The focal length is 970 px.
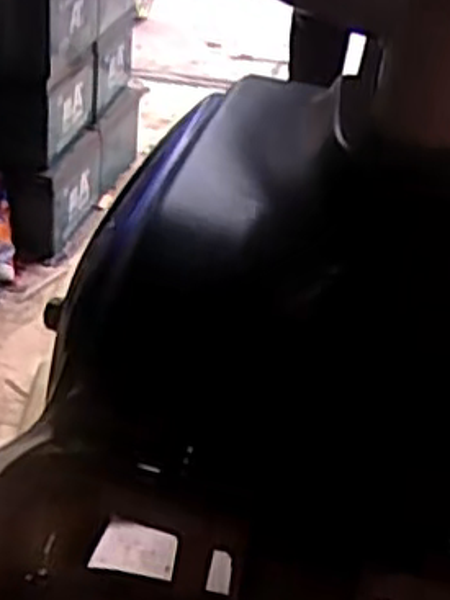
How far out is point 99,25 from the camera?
1089 millimetres

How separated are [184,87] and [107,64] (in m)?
0.387

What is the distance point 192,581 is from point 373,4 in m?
0.252

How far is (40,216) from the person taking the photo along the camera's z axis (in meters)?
1.063

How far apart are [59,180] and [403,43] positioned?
0.727m

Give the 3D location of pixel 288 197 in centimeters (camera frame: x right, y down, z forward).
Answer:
(2.5, -4.1, 38.3)

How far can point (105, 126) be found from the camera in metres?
1.192

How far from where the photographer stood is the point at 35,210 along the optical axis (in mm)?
1057

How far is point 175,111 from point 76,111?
1.388ft

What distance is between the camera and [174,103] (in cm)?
150.0

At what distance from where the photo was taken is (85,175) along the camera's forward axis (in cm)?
110.1

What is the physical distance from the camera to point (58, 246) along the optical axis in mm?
1087

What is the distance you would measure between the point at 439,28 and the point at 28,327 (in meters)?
0.661

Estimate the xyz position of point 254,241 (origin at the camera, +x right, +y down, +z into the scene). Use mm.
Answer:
(11, -22, 368)

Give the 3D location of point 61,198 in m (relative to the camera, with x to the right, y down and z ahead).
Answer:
(-0.181, -0.112, 1.073)

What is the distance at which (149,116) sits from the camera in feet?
4.743

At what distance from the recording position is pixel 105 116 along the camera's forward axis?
118.4 centimetres
